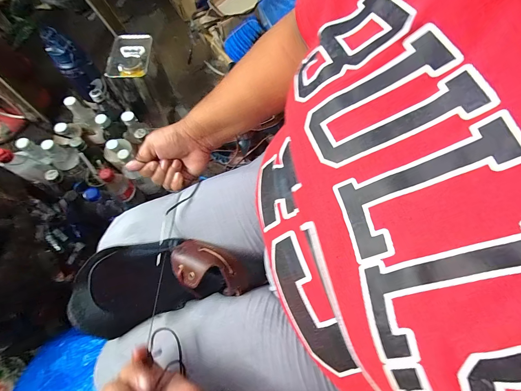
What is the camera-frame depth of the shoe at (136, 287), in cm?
32.6
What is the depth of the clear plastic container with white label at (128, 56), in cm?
74.5
